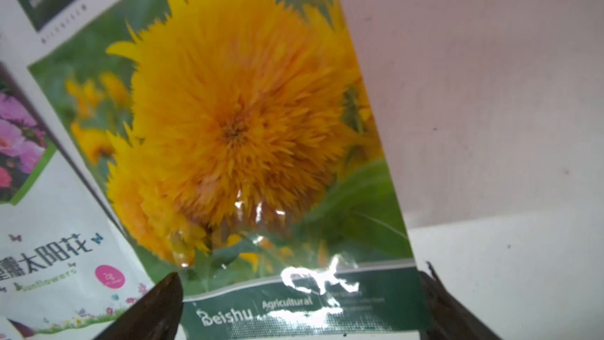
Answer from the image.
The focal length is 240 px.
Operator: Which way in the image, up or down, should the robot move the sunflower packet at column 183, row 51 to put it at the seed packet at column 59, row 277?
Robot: Down
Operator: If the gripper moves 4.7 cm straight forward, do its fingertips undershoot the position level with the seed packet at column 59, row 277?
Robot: No
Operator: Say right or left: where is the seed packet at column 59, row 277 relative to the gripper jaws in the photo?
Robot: Left
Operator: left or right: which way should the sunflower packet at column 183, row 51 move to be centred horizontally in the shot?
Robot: Right
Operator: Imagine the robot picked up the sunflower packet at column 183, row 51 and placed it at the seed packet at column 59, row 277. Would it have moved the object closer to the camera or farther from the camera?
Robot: Farther
